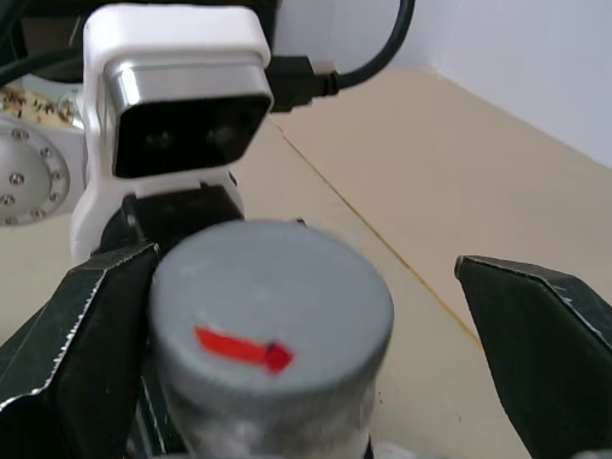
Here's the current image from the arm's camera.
camera depth of point (106, 121) (inches): 4.7
depth at point (129, 249) (inches): 3.5
point (105, 153) depth value (inches): 5.2
point (318, 188) to point (549, 410) straight line (inches): 17.5
